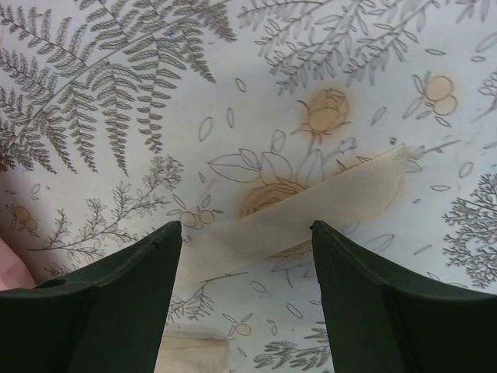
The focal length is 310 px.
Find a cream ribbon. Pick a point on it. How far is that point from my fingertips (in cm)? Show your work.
Where the fingertips would meet: at (245, 229), depth ~ 14.9 cm
Cream ribbon: at (361, 192), depth ~ 14.2 cm
Forward = object depth - fingertip depth = 14.2 - 14.9 = -0.7 cm
Right of the fingertips ~ 5.4 cm
Down from the fingertips ~ -1.8 cm
Distance = sqrt(forward**2 + right**2 + down**2) = sqrt((-0.7)**2 + 5.4**2 + (-1.8)**2) = 5.7 cm
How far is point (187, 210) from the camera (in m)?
0.161
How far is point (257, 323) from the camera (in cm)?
17.9
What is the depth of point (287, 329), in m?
0.177
